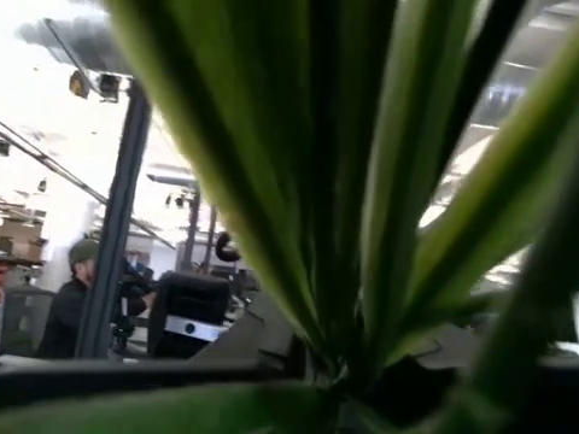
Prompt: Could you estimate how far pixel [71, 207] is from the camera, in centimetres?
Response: Depth: 370.7 centimetres.

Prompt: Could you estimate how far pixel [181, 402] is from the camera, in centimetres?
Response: Depth: 3.4 centimetres.

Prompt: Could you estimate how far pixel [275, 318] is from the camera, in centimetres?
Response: Depth: 7.1 centimetres.

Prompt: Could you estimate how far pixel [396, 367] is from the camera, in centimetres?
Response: Depth: 6.4 centimetres.

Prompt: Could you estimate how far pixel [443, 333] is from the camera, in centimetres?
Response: Depth: 6.7 centimetres.

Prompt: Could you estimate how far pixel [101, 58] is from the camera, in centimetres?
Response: Depth: 262.7 centimetres.

